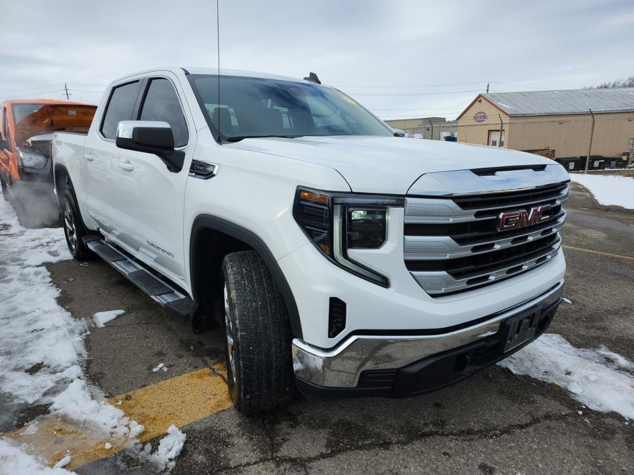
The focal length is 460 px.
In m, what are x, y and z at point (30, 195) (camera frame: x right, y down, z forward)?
(-4.61, -0.67, 7.34)

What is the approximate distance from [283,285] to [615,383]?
7.13 ft

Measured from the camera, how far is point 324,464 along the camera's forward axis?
2.07 metres

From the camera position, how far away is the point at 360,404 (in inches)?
100

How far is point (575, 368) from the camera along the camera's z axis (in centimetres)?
285

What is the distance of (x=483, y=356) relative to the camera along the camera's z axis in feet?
6.69

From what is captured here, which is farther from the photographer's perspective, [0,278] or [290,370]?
[0,278]

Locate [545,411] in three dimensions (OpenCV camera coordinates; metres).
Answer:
(1.23, 0.94, 2.46)

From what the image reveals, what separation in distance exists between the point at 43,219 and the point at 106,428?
616 cm

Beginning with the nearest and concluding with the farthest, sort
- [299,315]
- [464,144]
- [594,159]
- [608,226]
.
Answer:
[299,315] → [464,144] → [608,226] → [594,159]

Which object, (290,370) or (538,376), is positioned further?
(538,376)

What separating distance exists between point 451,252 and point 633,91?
3714 cm

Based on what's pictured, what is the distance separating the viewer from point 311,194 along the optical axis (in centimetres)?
179

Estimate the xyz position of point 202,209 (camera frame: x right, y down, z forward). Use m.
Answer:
(-0.60, -0.14, 2.38)

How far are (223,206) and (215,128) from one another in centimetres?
63

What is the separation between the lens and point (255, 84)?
3.21 meters

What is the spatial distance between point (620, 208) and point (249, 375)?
10036 mm

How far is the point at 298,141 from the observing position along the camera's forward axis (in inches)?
98.5

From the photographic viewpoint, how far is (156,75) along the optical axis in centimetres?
333

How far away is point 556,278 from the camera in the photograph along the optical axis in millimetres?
2400

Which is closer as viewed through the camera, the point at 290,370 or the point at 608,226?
the point at 290,370

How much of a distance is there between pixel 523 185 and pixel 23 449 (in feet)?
8.51

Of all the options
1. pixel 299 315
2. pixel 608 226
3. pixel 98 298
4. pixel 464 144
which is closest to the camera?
pixel 299 315
